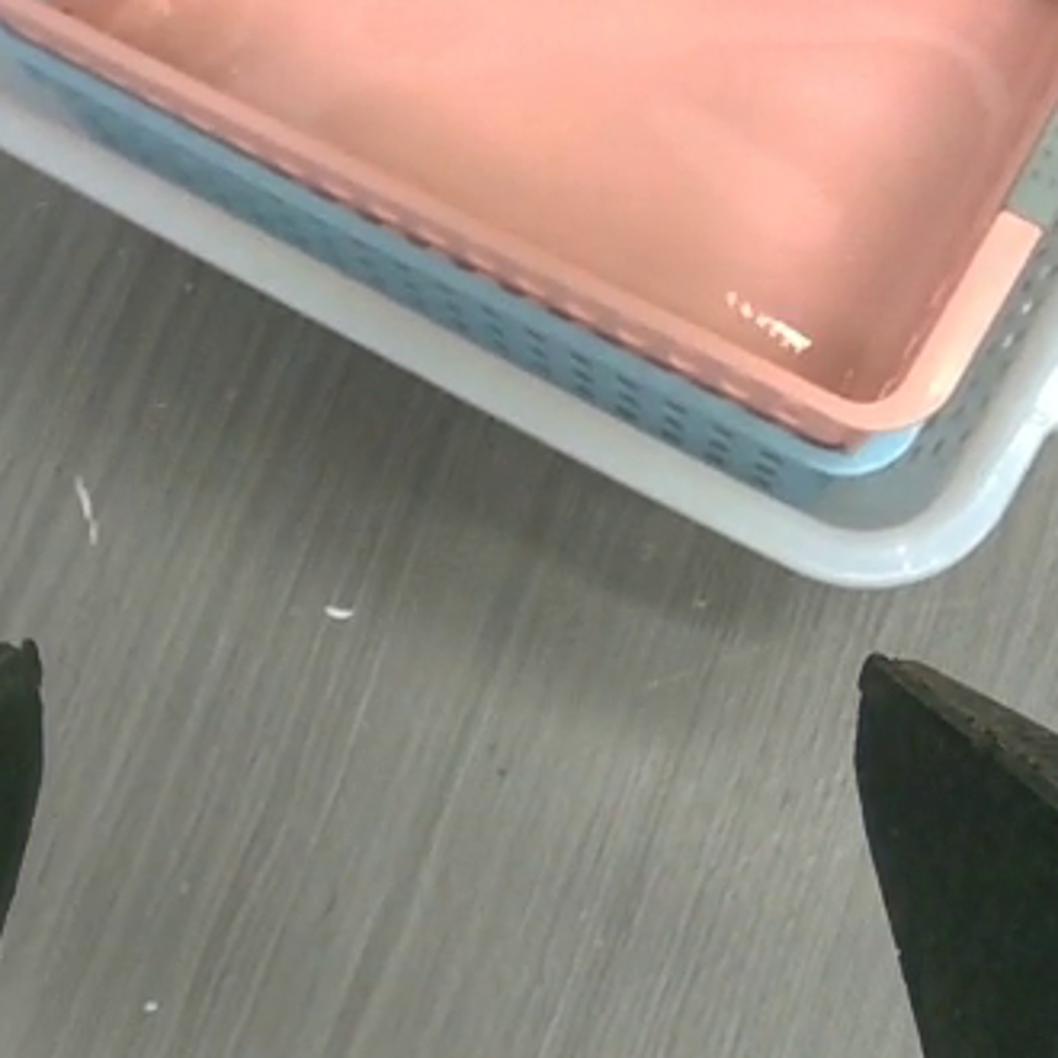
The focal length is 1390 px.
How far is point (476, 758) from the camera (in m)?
0.431
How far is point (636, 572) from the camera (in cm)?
44.0
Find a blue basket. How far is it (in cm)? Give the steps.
Location: (511, 325)
Opposite edges: (81, 127), (871, 474)
Apparent size = √((871 - 81)² + (474 - 127)²) = 863 px
True size ≈ 23.3 cm
Distance = focal length · true size / apparent size = 1390 · 23.3 / 863 = 37.5 cm
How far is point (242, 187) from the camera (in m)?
0.372
